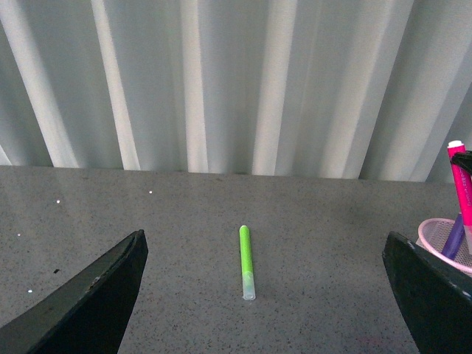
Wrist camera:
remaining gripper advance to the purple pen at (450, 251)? Approximately 0.220 m.
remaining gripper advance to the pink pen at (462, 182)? Approximately 0.212 m.
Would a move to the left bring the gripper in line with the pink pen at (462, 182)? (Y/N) N.
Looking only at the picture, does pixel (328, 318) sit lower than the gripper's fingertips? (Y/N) Y.
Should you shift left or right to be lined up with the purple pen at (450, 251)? The answer is right.
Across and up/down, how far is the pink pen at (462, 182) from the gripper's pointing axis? Move the gripper 0.253 m to the right and 0.100 m down.
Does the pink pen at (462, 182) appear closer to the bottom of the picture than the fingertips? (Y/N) N.
